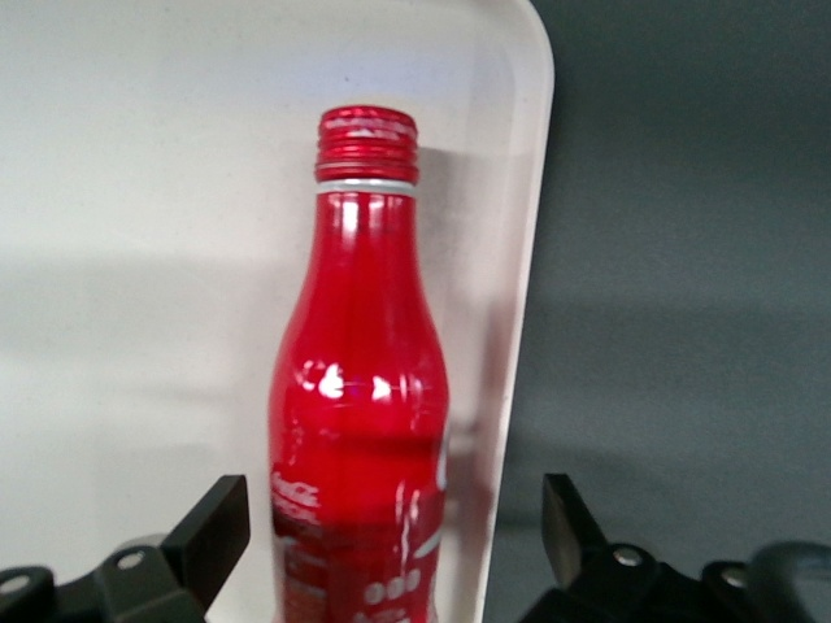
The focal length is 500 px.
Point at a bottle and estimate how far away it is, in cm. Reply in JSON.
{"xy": [357, 391], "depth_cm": 12.3}
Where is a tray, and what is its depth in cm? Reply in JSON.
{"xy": [131, 195], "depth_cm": 16.8}
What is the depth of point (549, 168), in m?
0.17
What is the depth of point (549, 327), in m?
0.18
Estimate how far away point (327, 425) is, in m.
0.12
